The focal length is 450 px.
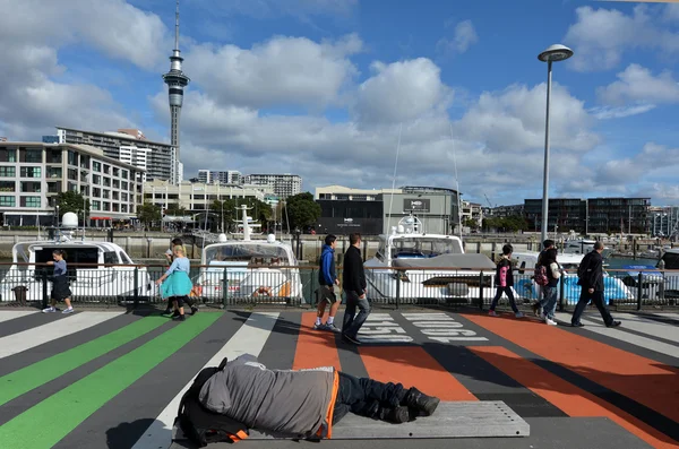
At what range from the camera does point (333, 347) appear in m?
7.63

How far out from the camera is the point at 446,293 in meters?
12.1

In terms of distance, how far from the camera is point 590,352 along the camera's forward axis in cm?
740

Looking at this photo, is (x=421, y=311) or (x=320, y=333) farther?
(x=421, y=311)

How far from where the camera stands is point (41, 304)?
11.1 m

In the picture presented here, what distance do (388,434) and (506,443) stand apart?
1048mm

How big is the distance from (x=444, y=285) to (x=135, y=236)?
57.6 m

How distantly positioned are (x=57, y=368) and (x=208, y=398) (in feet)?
13.3

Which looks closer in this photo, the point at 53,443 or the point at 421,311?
the point at 53,443

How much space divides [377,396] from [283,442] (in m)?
0.92

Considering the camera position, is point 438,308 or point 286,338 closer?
point 286,338

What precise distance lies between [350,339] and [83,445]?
4.56 m

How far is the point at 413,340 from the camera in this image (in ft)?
26.8

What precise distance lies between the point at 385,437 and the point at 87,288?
10.3 metres

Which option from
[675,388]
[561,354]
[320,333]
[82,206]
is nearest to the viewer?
[675,388]

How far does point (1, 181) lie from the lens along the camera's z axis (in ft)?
257

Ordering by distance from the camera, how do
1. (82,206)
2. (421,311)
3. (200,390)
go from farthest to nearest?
(82,206) > (421,311) > (200,390)

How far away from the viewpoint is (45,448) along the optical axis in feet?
13.2

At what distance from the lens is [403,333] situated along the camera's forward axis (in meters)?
8.86

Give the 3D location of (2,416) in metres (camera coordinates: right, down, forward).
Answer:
(-3.49, 1.99, 4.64)

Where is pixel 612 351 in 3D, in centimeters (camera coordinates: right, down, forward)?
(456, 211, 748)

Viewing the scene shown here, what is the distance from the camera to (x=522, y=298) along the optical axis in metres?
12.3

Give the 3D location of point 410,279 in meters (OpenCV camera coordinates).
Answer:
(1.94, 1.52, 12.30)
